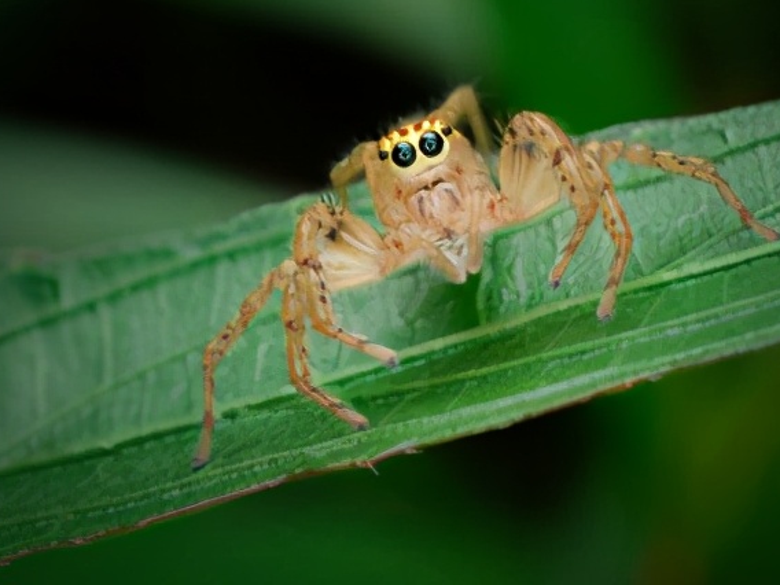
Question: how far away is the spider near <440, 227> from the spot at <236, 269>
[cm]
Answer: 0.7 cm.

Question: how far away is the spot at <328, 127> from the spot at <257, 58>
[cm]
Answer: 0.4 cm.

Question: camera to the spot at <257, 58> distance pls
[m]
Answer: 0.062 m.

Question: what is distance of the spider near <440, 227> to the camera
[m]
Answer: 0.053 m.

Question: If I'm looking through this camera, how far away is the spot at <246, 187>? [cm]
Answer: 5.9 cm.

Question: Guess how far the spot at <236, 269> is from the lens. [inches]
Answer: 2.0 in.

